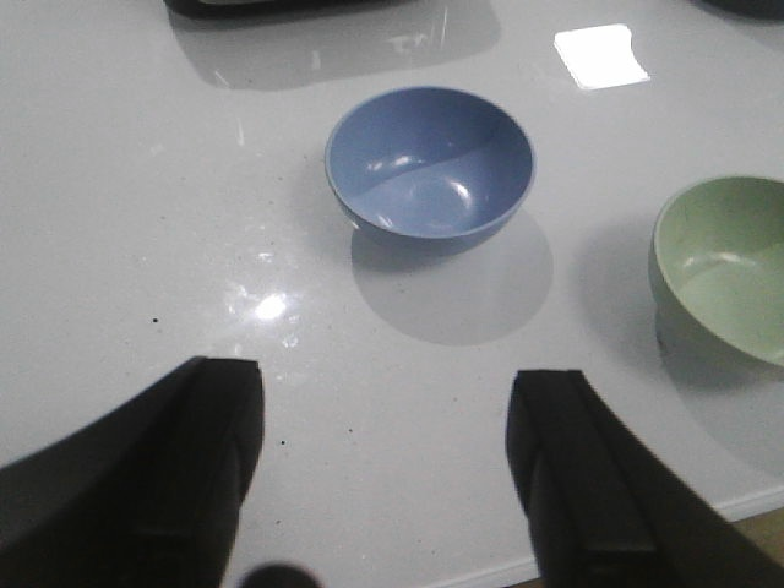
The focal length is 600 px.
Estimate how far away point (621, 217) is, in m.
0.425
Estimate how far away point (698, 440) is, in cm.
33.8
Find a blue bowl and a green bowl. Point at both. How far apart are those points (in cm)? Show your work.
Blue bowl: at (431, 164), depth ≈ 44.0 cm
Green bowl: at (717, 251), depth ≈ 38.9 cm
Difference in the image plane ≈ 19.1 cm
Depth difference = 44.0 - 38.9 = 5.1 cm
Total distance = sqrt(difference in the image plane^2 + depth difference^2) = sqrt(19.1^2 + 5.1^2) = 19.8 cm
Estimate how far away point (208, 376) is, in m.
0.106
